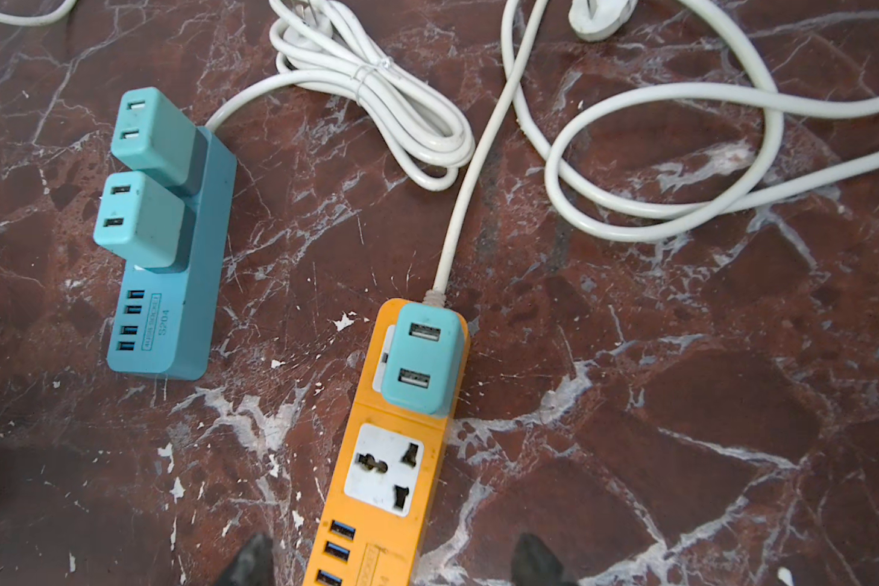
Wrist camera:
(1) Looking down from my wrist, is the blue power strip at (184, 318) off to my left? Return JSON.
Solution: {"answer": true}
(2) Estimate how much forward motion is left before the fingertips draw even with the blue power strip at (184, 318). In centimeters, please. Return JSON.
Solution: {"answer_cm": 16.3}
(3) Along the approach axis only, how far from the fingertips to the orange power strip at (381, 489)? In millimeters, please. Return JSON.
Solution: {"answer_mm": 82}
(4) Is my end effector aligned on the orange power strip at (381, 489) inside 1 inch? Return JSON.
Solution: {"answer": false}
